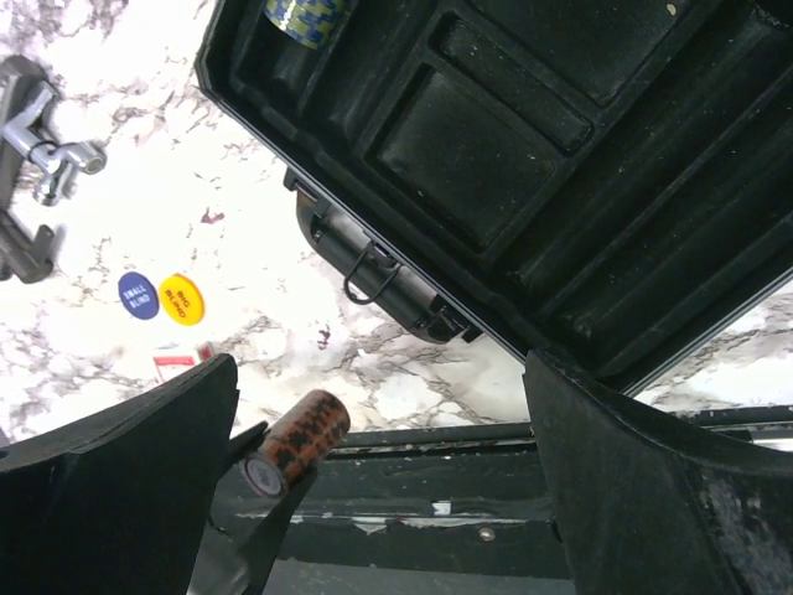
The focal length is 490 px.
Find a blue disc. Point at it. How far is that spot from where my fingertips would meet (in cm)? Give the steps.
Where the fingertips would meet: pixel (381, 364), depth ≈ 14.9 cm
Blue disc: pixel (136, 290), depth ≈ 45.5 cm
Ahead = object depth - fingertip depth = 45.5 - 14.9 = 30.6 cm
Right of the fingertips ≈ -24.3 cm
Down from the fingertips ≈ -2.9 cm
Distance = sqrt(ahead^2 + right^2 + down^2) = sqrt(30.6^2 + (-24.3)^2 + (-2.9)^2) = 39.2 cm
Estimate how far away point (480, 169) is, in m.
0.292
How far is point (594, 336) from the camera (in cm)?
29.2
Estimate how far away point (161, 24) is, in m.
0.347
